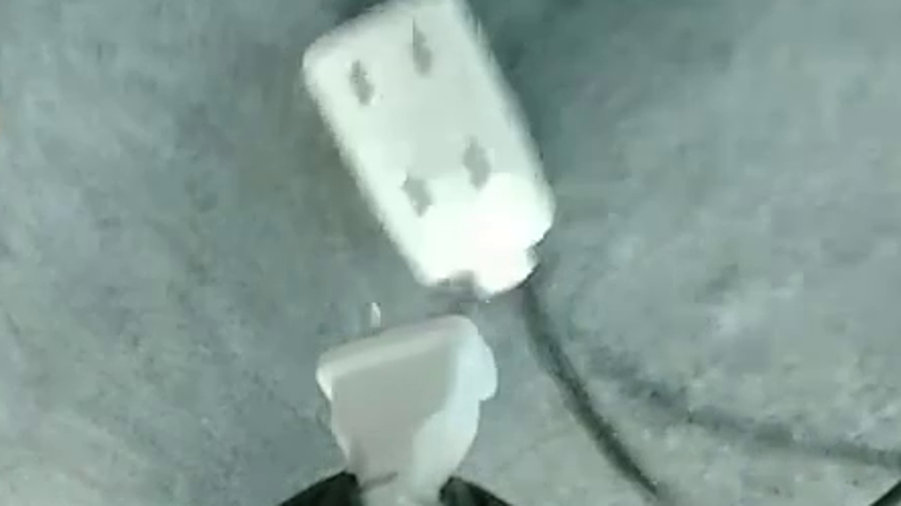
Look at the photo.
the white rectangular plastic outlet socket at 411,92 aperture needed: 0.032 m
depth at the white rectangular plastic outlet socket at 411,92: 0.160 m
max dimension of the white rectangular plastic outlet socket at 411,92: 0.056 m
